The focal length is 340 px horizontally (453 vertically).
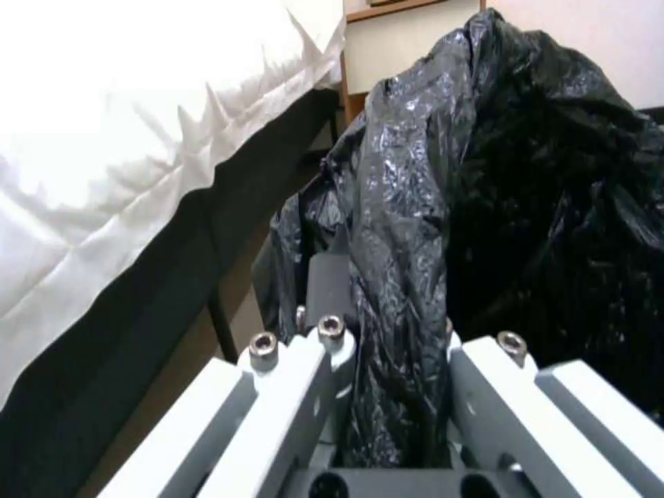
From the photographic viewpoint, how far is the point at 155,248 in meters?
0.42

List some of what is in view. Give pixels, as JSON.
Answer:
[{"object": "crinkled black liner", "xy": [519, 172]}]

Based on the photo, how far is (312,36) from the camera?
29.23 inches

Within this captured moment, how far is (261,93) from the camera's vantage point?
22.85 inches

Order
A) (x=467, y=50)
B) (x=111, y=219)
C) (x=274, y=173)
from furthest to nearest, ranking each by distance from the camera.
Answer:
(x=274, y=173)
(x=111, y=219)
(x=467, y=50)

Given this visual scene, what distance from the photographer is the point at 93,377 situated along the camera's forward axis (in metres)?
0.33

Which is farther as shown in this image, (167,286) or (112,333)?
(167,286)

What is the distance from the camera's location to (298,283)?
134 mm

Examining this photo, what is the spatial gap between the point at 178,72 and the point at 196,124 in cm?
4.6

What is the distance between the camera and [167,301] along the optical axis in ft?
1.44

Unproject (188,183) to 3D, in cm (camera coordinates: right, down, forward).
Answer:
(-17.4, -5.8, 41.0)

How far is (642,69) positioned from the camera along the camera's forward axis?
1126 millimetres

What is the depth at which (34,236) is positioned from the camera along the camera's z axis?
23.1 centimetres

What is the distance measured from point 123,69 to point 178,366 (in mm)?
517

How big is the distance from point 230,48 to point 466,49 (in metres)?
0.43

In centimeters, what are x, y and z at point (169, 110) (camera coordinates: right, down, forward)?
(-17.1, -10.8, 35.6)

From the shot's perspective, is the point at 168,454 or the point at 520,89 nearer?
the point at 168,454

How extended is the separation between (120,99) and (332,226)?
0.880ft
